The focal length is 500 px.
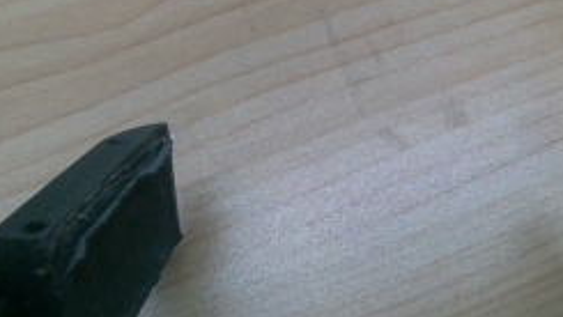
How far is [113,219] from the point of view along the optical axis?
73mm

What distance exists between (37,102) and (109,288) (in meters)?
0.07

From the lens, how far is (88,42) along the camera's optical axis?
5.16 inches

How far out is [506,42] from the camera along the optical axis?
125 millimetres

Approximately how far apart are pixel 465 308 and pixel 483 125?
0.04 metres

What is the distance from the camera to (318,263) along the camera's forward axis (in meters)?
0.11

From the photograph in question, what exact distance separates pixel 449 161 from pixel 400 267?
2.7 cm

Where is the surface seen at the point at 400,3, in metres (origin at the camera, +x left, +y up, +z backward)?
(-0.033, 0.042, -0.130)

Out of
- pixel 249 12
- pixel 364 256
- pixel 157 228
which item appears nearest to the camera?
pixel 157 228

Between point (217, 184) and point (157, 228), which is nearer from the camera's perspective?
point (157, 228)

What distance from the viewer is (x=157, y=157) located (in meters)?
0.08

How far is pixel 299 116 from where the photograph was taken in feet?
0.40

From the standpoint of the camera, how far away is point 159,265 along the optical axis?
8.9 cm

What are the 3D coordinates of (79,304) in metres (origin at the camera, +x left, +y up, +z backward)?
(0.025, -0.018, -0.067)

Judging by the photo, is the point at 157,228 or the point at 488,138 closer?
the point at 157,228

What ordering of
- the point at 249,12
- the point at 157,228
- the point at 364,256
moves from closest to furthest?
the point at 157,228 < the point at 364,256 < the point at 249,12

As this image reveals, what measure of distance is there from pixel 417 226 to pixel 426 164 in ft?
0.05

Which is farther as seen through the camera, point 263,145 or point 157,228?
point 263,145

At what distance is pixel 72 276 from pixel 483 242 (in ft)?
0.27

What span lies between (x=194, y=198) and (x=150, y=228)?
0.105 ft

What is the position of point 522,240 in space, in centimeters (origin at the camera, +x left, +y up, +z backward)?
(-5.4, -1.8, -10.8)

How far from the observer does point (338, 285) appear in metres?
0.11

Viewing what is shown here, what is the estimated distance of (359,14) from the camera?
0.13 metres
